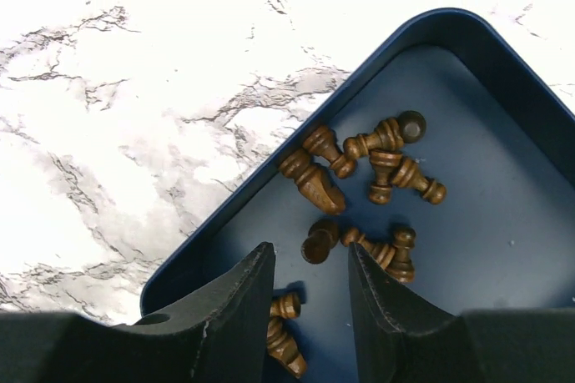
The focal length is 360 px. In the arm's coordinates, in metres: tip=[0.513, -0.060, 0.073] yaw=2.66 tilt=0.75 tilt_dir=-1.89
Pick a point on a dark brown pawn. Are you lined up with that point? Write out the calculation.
Dark brown pawn: at (323, 234)
Where the gripper would land if lowered straight down: (320, 236)
Error right in the picture ≈ 0.001 m
Error up in the picture ≈ 0.000 m
Picture right, in the arm's axes = (cos(yaw), sin(yaw)) = (cos(2.66), sin(2.66)) = (-0.886, 0.463)
Picture up, in the arm's axes = (-sin(yaw), cos(yaw)) = (-0.463, -0.886)
Move = error right × picture right + error up × picture up = 0.001 × (-0.886, 0.463) + 0.000 × (-0.463, -0.886) = (-0.001, 0.000) m
Goal = tip + move = (0.513, -0.060) + (-0.001, 0.000) = (0.512, -0.060) m
Length of the move = √((-0.001)² + 0.000²) = 0.001 m
Lined up (within 0.02 m)? 0.001 < 0.02, so yes
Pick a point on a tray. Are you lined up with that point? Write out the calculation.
Tray: at (547, 235)
Where the gripper would land if lowered straight down: (320, 236)
Error right in the picture ≈ 0.112 m
Error up in the picture ≈ -0.001 m
Picture right, in the arm's axes = (cos(yaw), sin(yaw)) = (cos(2.66), sin(2.66)) = (-0.886, 0.463)
Picture up, in the arm's axes = (-sin(yaw), cos(yaw)) = (-0.463, -0.886)
Move = error right × picture right + error up × picture up = 0.112 × (-0.886, 0.463) + (-0.001) × (-0.463, -0.886) = (-0.099, 0.053) m
Goal = tip + move = (0.513, -0.060) + (-0.099, 0.053) = (0.414, -0.007) m
Length of the move = √((-0.099)² + 0.053²) = 0.112 m
Lined up (within 0.02 m)? 0.112 ≥ 0.02, so no
